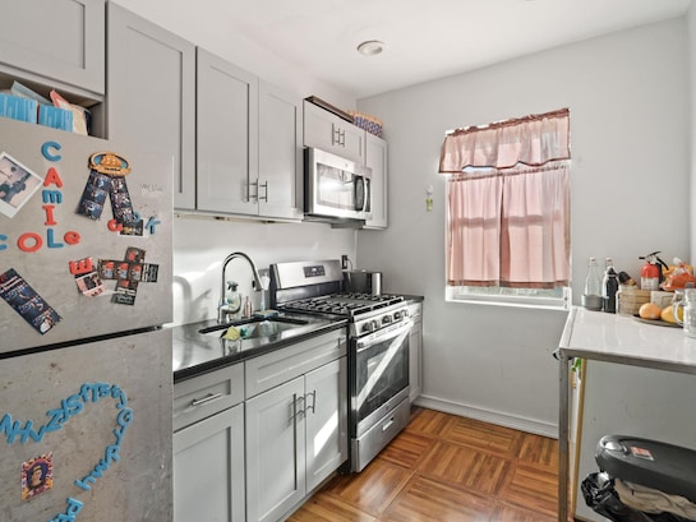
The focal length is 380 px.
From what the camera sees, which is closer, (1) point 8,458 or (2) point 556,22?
(1) point 8,458

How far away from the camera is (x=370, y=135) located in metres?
3.08

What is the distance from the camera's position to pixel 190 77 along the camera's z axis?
170 cm

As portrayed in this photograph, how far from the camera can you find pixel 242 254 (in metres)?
2.27

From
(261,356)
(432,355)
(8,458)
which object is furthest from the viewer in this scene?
(432,355)

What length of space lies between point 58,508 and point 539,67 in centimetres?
340

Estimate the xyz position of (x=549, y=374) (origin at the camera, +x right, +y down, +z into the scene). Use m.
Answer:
(1.43, 0.81, 2.70)

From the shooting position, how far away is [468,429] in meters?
2.82

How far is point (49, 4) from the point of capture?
1210 mm

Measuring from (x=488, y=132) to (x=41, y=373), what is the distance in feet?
9.63

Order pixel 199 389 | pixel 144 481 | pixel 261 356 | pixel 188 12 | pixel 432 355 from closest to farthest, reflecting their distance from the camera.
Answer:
pixel 144 481, pixel 199 389, pixel 261 356, pixel 188 12, pixel 432 355

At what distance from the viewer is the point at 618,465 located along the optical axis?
3.91 feet

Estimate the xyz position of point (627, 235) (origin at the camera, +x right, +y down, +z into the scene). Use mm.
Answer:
(1794, -162, 2452)

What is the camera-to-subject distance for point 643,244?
7.90ft

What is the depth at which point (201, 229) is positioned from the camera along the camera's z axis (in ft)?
6.99

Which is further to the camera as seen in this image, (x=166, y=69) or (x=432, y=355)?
(x=432, y=355)

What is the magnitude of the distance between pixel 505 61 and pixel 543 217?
1.19 meters

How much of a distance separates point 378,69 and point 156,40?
1.78 metres

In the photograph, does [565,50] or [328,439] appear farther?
[565,50]

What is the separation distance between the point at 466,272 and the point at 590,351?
1.57 m

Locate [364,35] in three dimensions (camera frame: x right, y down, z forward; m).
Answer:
(0.10, -1.44, 2.42)

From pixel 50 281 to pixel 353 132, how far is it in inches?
90.9

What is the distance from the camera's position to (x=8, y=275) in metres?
0.88
